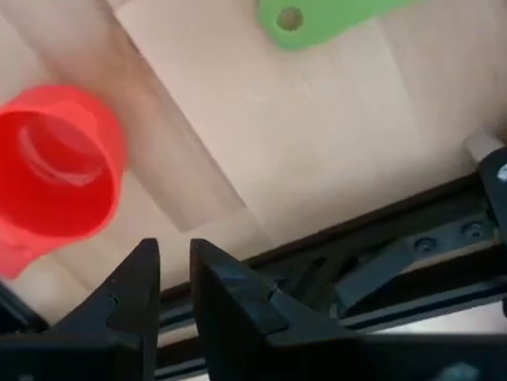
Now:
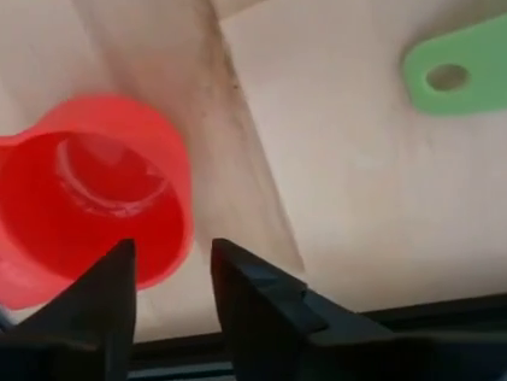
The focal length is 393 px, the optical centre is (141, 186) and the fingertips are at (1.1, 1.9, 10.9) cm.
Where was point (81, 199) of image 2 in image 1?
[48, 174]
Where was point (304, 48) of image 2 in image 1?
[182, 20]
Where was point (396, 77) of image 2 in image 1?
[256, 27]
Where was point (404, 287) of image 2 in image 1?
[327, 208]
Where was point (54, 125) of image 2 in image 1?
out of view
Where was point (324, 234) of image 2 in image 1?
[250, 172]
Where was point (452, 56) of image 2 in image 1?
[288, 1]
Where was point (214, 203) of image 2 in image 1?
[154, 160]
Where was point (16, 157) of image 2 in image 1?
out of view
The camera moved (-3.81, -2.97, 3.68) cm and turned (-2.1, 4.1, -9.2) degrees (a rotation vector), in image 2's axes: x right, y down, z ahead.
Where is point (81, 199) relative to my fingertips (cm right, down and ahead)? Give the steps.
Match in image 1: (48, 174)
Lens distortion: small
Corrected for the turn = (48, 174) rotated by (2.1, -4.1, 9.2) degrees = (22, 142)
Shift in x = 22 - 81 = -59 px
Pixels from centre = 22 - 141 = -119 px
Depth = (focal length · move right - pixels from centre · move ahead) / shift = (393 · (-3.81) - (-119) · 3.68) / (-59) = (-1497.33 - (-437.92)) / (-59) = -1059.41 / (-59) = 18.0 cm
Right of the camera = (x - centre x) · depth / focal length = (81 - 141) · 18.0 / 393 = -2.7 cm
Down from the camera = (y - centre y) · depth / focal length = (199 - 186) · 18.0 / 393 = 0.6 cm
From the fingertips = (right, down, depth) - fingertips = (-2.7, 0.6, 18.0) - (1.1, 1.9, 10.9) = (-3.8, -1.3, 7.1) cm
Is that point where the fingertips would close? no
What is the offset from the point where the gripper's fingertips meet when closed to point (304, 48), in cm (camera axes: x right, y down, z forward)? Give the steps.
Match in image 1: (182, 20)
Lens distortion: small
Corrected for the turn = (182, 20) rotated by (2.1, -4.1, 9.2) degrees = (182, 11)
Shift in x = 182 - 304 = -122 px
Pixels from centre = 182 - 141 = 41 px
Depth = (focal length · move right - pixels from centre · move ahead) / shift = (393 · (-3.81) - 41 · 3.68) / (-122) = (-1497.33 - 150.88) / (-122) = -1648.21 / (-122) = 13.5 cm
Right of the camera = (x - centre x) · depth / focal length = (304 - 141) · 13.5 / 393 = 5.6 cm
Down from the camera = (y - centre y) · depth / focal length = (48 - 186) · 13.5 / 393 = -4.7 cm
From the fingertips = (right, down, depth) - fingertips = (5.6, -4.7, 13.5) - (1.1, 1.9, 10.9) = (4.5, -6.6, 2.6) cm
Is that point where the fingertips would close? no
